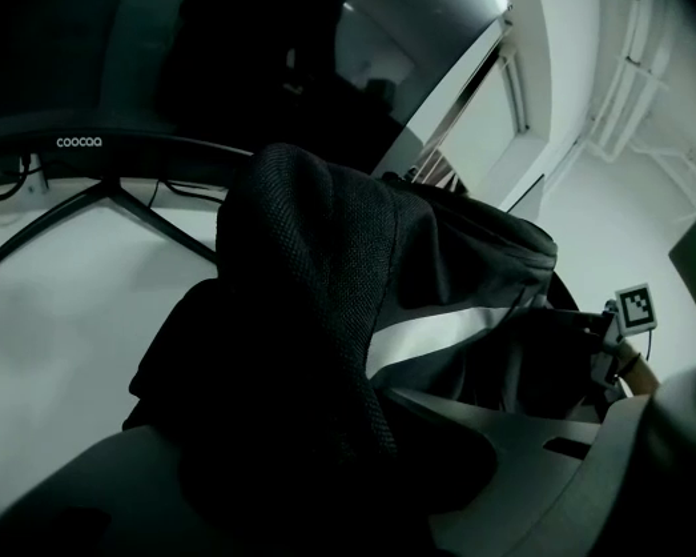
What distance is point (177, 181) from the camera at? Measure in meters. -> Somewhere near 0.23m.
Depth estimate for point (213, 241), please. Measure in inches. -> Somewhere near 9in.
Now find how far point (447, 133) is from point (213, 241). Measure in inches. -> About 40in.
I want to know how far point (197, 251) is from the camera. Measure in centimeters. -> Maybe 19cm.
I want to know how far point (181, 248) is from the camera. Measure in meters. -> It's about 0.18m away.
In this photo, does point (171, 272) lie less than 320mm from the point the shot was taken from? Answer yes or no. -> yes
